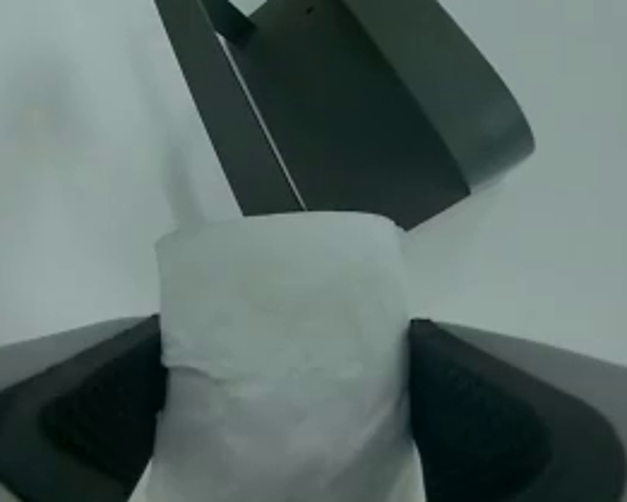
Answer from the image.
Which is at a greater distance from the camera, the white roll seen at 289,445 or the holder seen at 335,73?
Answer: The holder lies farther out.
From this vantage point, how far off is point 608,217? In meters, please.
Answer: It's about 0.151 meters away.
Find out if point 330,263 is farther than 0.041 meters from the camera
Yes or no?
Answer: Yes.
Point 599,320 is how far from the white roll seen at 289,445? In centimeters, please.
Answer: I'd say 16.2 centimeters.
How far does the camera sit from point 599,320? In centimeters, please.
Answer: Maybe 15.9 centimeters.
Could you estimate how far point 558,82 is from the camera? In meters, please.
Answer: Close to 0.149 meters.
